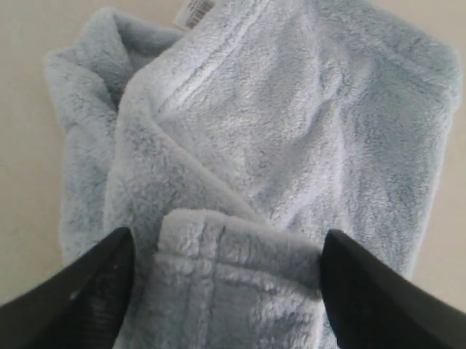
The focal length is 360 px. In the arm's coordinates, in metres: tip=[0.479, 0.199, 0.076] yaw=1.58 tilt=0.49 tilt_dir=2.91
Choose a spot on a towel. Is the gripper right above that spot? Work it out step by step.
Towel: at (240, 145)
Going straight down, the gripper lands at: (230, 254)
Error right in the image ≈ 0.014 m
Error up in the image ≈ 0.049 m
Image right, in the arm's axes = (cos(yaw), sin(yaw)) = (cos(1.58), sin(1.58)) = (-0.009, 1.000)
Image up, in the arm's axes = (-sin(yaw), cos(yaw)) = (-1.000, -0.009)
Move = error right × image right + error up × image up = 0.014 × (-0.009, 1.000) + 0.049 × (-1.000, -0.009) = (-0.049, 0.014) m
Goal = tip + move = (0.479, 0.199) + (-0.049, 0.014) = (0.430, 0.213) m
Length of the move = √((-0.049)² + 0.014²) = 0.051 m
Lined up (within 0.02 m)? 0.051 ≥ 0.02, so no
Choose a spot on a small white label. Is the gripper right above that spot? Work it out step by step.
Small white label: at (196, 11)
Going straight down, the gripper lands at: (230, 254)
Error right in the image ≈ -0.012 m
Error up in the image ≈ 0.129 m
Image right, in the arm's axes = (cos(yaw), sin(yaw)) = (cos(1.58), sin(1.58)) = (-0.009, 1.000)
Image up, in the arm's axes = (-sin(yaw), cos(yaw)) = (-1.000, -0.009)
Move = error right × image right + error up × image up = -0.012 × (-0.009, 1.000) + 0.129 × (-1.000, -0.009) = (-0.129, -0.013) m
Goal = tip + move = (0.479, 0.199) + (-0.129, -0.013) = (0.350, 0.186) m
Length of the move = √((-0.129)² + (-0.013)²) = 0.130 m
Lined up (within 0.02 m)? 0.130 ≥ 0.02, so no
